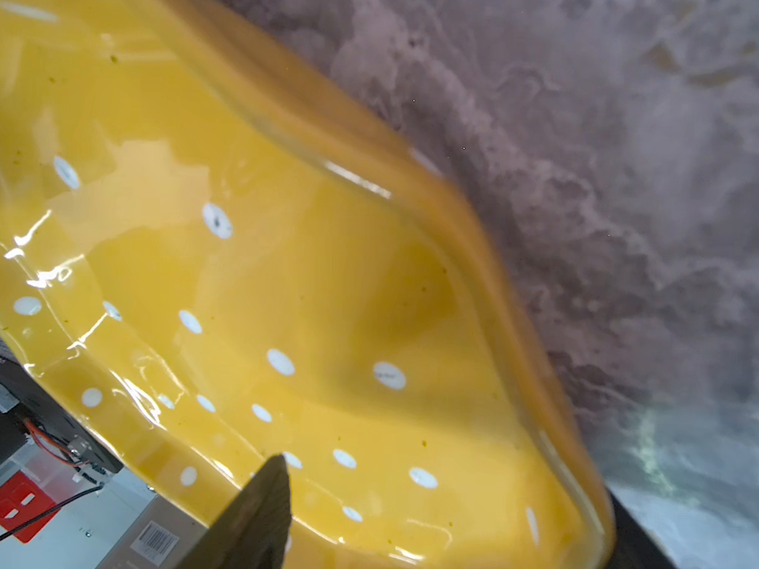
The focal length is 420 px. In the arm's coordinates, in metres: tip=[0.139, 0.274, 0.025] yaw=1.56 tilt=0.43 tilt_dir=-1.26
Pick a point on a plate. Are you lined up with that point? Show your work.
Plate: at (208, 264)
Where the gripper would land: (436, 440)
Gap right in the picture ≈ -0.063 m
Gap up in the picture ≈ 0.031 m
Picture right, in the arm's axes = (cos(yaw), sin(yaw)) = (cos(1.56), sin(1.56)) = (0.011, 1.000)
Picture up, in the arm's axes = (-sin(yaw), cos(yaw)) = (-1.000, 0.011)
Move = gap right * picture right + gap up * picture up = -0.063 * (0.011, 1.000) + 0.031 * (-1.000, 0.011) = (-0.032, -0.063) m
Target = tip + move = (0.139, 0.274) + (-0.032, -0.063) = (0.107, 0.211) m
Length of the move = sqrt((-0.032)^2 + (-0.063)^2) = 0.071 m
Lined up (within 0.02 m)? 0.071 >= 0.02, so no
